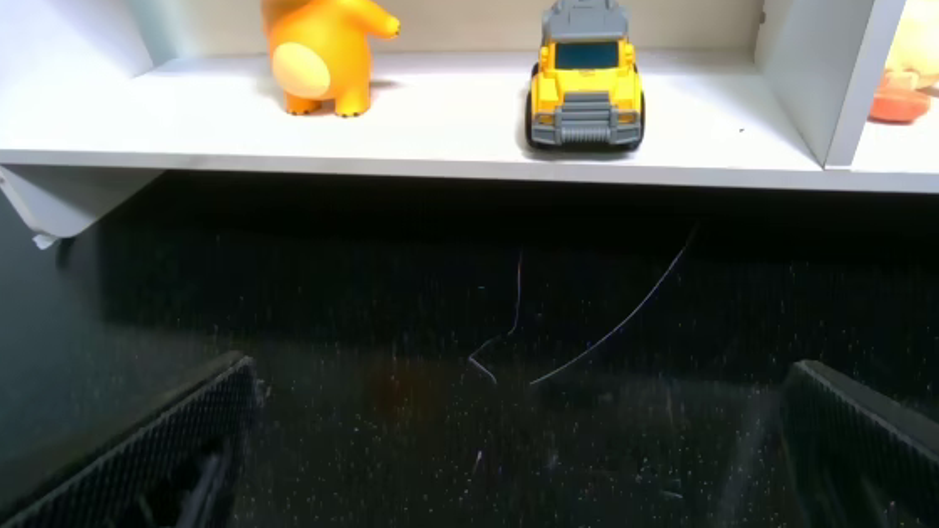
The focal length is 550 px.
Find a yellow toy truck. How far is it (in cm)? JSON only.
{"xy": [586, 109], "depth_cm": 26.9}
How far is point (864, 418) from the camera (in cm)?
7.3
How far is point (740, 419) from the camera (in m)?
0.257
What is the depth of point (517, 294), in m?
0.344
